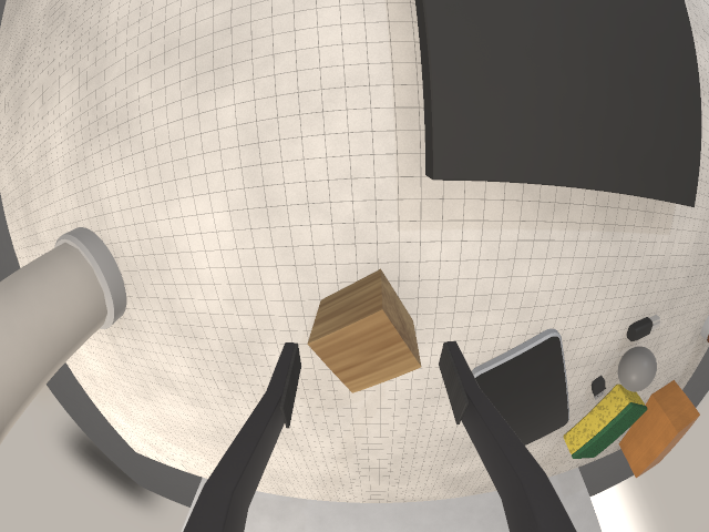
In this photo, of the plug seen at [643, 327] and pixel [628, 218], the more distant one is the plug seen at [643, 327].
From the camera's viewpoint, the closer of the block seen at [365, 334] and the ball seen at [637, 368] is the block.
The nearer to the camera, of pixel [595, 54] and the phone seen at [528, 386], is pixel [595, 54].
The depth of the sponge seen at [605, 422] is 187 mm.
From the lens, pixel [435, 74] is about 97 mm away.
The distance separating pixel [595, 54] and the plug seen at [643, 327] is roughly 216 mm.
